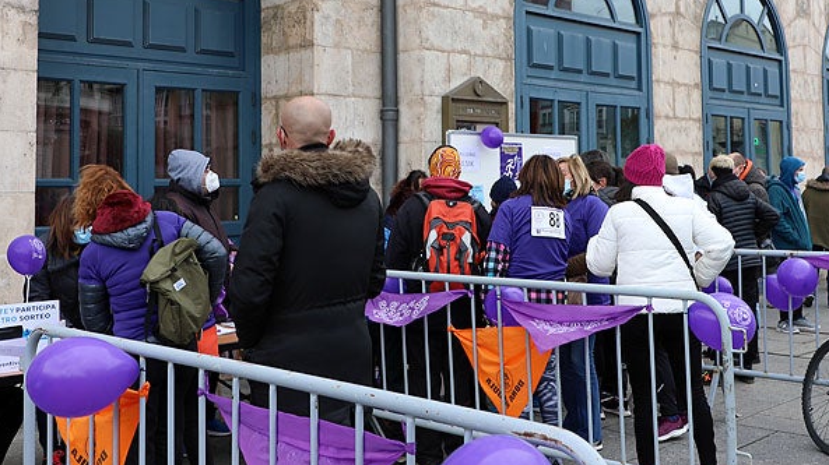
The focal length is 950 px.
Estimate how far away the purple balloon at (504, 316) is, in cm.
564.1
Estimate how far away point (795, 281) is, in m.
6.539
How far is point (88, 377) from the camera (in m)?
2.986
